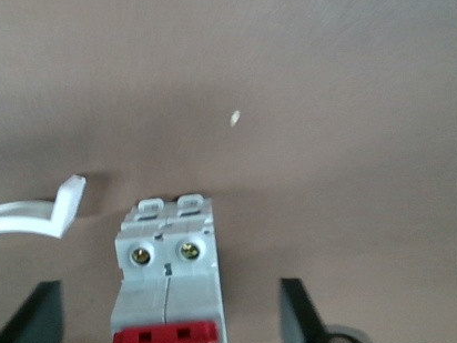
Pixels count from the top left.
Quick sanity check: is the breaker at (170, 312) closer than 0.06 m to the end effector tips?
Yep.
